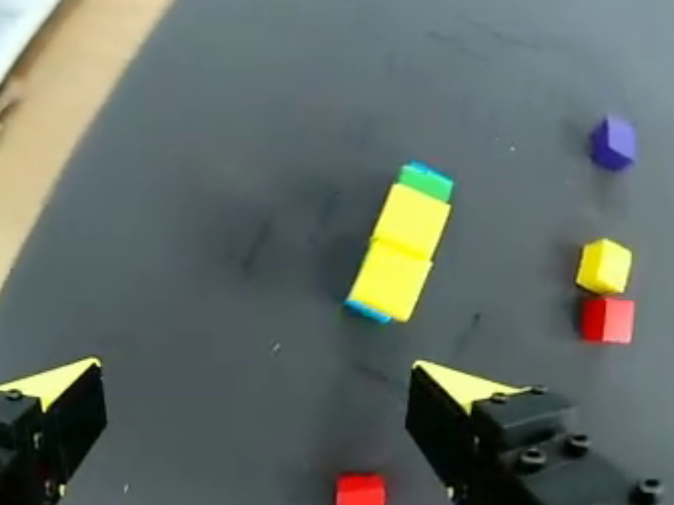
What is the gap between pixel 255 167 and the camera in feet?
1.003

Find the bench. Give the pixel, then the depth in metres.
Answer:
(193, 123), 0.311 metres

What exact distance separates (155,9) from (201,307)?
4.332 ft

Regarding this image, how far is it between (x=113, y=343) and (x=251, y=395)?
0.370ft

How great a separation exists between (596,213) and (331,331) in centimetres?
23.5

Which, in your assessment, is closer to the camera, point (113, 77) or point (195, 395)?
point (195, 395)

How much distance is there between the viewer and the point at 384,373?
0.929 ft

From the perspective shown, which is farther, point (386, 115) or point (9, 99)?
point (9, 99)

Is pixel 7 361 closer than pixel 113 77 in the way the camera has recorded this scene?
Yes

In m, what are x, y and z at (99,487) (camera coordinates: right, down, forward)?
(-0.178, 0.198, 0.262)

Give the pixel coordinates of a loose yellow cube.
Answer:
(604,265)

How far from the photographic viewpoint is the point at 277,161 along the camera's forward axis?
30.6 cm

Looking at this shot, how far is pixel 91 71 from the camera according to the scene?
1.120m

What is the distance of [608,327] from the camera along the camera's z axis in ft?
0.844

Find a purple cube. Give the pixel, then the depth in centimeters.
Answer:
(612, 139), 28.0 centimeters

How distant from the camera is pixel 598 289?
27.9 centimetres

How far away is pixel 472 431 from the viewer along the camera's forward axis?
8.1 centimetres

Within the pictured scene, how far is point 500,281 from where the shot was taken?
293 mm

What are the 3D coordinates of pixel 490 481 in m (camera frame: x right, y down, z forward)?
(0.033, 0.046, 0.072)

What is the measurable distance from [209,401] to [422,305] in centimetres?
16.3

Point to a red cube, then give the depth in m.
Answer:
[360,501], 0.241 m
